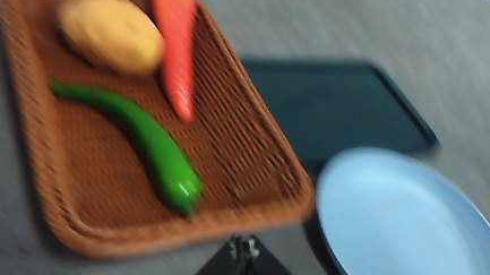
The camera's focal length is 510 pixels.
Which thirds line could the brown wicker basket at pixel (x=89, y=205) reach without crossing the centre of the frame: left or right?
left
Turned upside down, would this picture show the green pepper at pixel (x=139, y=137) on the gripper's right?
yes
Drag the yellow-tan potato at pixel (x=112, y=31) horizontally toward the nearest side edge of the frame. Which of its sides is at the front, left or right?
left
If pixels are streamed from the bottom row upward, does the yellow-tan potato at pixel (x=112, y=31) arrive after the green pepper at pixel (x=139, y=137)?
yes
